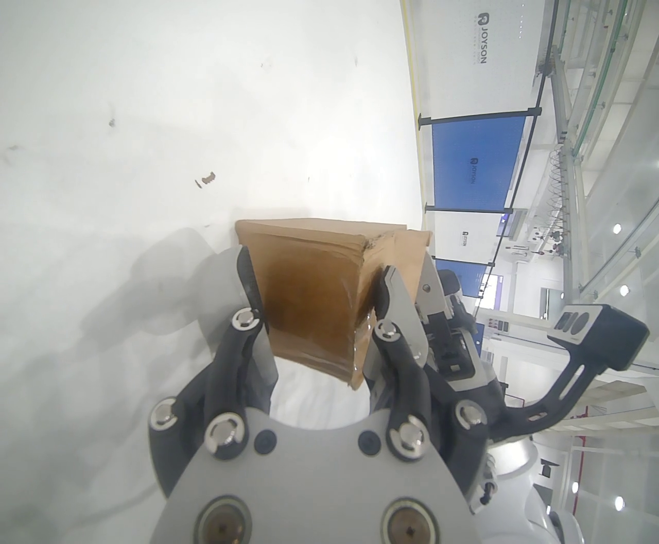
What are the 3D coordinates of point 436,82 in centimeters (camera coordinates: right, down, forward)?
(122.3, -197.9, 247.4)

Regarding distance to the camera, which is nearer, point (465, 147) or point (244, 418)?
point (244, 418)

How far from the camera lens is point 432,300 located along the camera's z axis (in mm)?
179

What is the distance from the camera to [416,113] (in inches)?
110.90

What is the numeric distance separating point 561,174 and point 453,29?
442.1cm

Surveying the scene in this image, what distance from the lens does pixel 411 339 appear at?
95mm

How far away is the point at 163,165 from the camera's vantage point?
4.13 inches

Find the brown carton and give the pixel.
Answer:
[304,315]

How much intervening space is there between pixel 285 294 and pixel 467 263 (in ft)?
17.44

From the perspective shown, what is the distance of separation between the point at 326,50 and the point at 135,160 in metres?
0.18

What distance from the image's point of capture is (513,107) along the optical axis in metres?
2.31

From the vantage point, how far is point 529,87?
211.5cm

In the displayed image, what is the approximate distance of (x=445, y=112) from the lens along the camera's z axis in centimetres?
267.3

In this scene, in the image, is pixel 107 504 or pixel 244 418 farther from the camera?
pixel 107 504

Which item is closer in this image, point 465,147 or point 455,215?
point 465,147

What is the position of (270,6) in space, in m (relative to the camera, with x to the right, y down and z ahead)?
(-0.030, -0.158, 0.136)

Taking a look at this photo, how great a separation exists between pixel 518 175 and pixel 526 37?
1491mm

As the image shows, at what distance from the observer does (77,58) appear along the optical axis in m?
0.07
